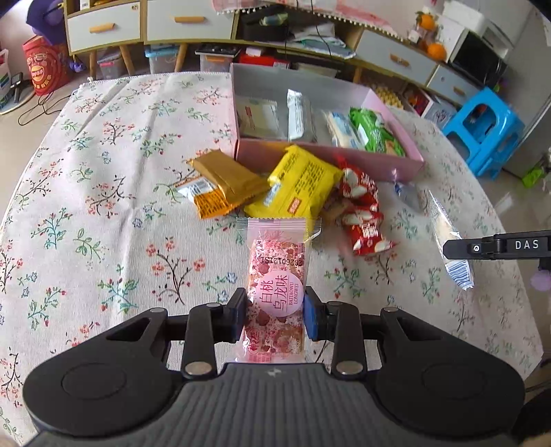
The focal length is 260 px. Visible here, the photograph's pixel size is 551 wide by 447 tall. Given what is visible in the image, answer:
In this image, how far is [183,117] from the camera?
0.976 feet

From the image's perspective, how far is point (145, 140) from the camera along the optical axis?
26.3 cm

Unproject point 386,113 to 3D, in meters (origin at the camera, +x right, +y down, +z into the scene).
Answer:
(0.183, -0.193, 0.351)

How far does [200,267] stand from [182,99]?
0.847 feet

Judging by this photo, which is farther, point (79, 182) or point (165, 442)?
point (79, 182)

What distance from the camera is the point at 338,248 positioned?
0.241 m

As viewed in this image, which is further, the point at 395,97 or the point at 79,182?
the point at 395,97

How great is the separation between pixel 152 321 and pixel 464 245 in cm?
21.6

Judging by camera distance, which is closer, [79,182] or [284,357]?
[284,357]

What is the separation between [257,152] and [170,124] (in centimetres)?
13.5

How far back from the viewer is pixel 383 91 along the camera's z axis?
1172mm

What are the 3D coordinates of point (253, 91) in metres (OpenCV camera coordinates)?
(-0.031, -0.220, 0.354)

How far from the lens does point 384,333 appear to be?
0.082m

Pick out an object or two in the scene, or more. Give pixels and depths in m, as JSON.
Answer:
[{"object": "brown wafer packet", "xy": [224, 179], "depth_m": 0.216}, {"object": "floral tablecloth", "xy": [103, 206], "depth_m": 0.210}, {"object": "peach-oolong snack bar", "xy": [276, 285], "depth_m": 0.141}, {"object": "yellow packet", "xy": [295, 187], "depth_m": 0.217}]

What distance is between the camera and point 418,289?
0.789ft

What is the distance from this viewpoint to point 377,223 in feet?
0.785

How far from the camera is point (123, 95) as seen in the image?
308 mm

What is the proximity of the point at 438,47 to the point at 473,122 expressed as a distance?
60.5 centimetres
